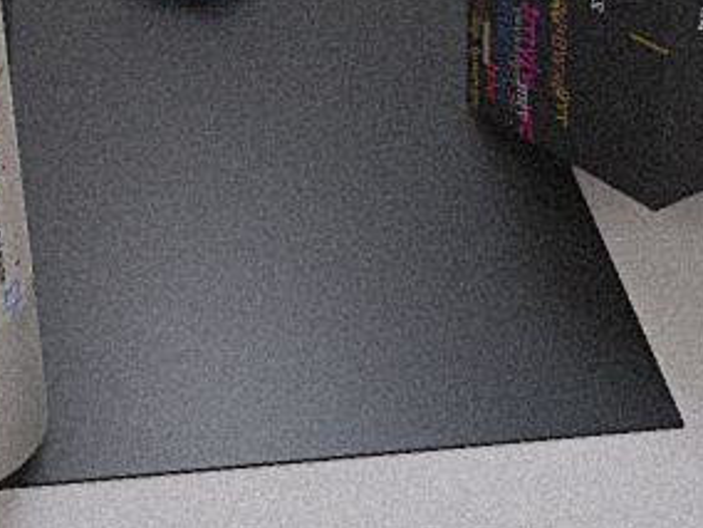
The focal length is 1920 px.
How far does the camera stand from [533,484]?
45.1cm

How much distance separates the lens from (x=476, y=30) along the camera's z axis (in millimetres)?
592

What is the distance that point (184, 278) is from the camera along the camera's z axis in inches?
20.74

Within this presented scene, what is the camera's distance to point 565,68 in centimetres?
56.1
